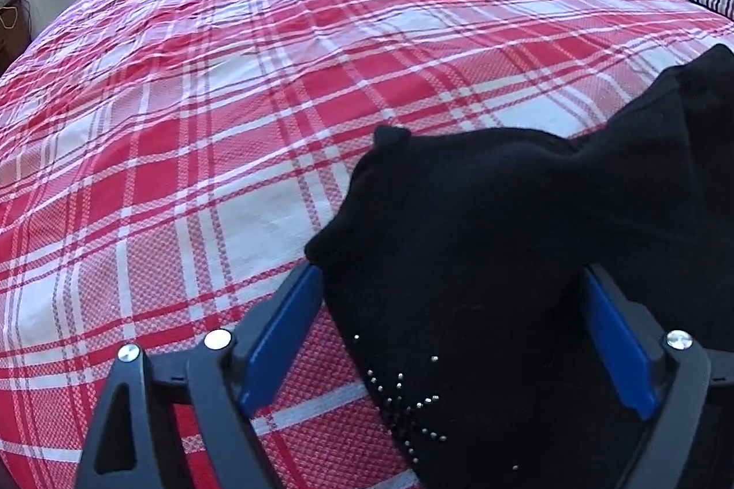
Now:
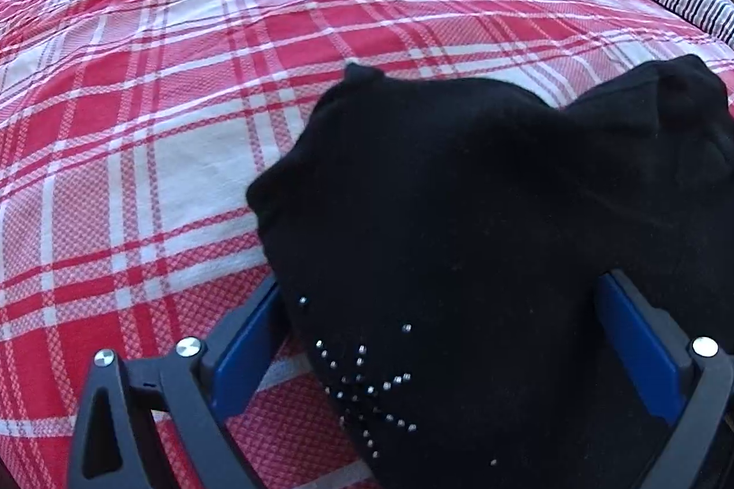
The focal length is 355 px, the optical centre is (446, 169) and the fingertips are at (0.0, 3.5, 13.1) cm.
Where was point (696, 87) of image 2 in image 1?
[719, 87]
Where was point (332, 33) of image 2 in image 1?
[366, 85]
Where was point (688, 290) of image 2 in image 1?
[711, 297]
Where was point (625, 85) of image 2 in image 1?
[646, 100]
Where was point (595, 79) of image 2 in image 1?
[621, 94]
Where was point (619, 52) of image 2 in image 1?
[643, 62]
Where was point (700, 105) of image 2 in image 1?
[727, 104]
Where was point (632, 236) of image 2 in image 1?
[653, 251]
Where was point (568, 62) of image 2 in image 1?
[593, 81]
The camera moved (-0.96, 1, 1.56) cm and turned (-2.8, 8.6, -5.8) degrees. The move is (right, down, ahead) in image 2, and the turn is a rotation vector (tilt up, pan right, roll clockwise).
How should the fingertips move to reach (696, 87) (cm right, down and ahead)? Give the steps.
Same point in image 1: (719, 87)
Lens distortion: too large to triangulate
Depth by eye ≈ 16.8 cm
Right of the camera ≈ 14.9 cm
Down from the camera ≈ -4.9 cm
From the fingertips = (right, down, depth) - fingertips = (14.9, -4.9, 16.8) - (0.0, 3.5, 13.1) = (14.9, -8.4, 3.7) cm
Between the fingers? no
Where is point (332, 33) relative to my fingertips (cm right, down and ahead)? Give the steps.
Same point in image 1: (366, 85)
Lens distortion: too large to triangulate
Depth by eye ≈ 19.7 cm
Right of the camera ≈ -7.0 cm
Down from the camera ≈ -8.3 cm
From the fingertips = (right, down, depth) - fingertips = (-7.0, -8.3, 19.7) - (0.0, 3.5, 13.1) = (-7.0, -11.8, 6.6) cm
Between the fingers? no
